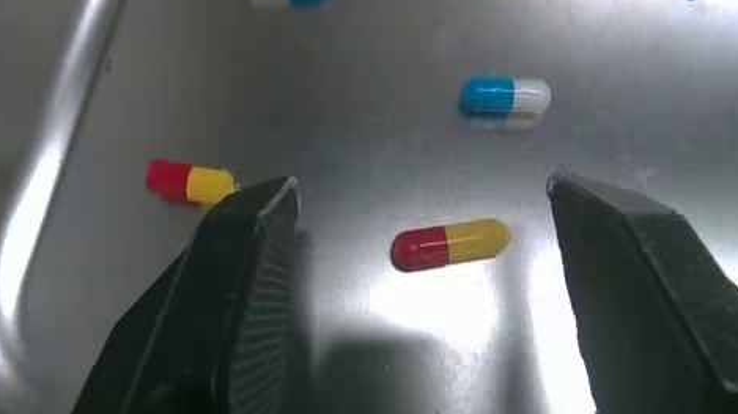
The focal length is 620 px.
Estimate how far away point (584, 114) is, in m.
0.13
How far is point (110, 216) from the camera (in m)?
0.13
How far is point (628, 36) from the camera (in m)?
0.14
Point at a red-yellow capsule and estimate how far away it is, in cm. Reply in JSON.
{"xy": [452, 243], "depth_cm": 12.0}
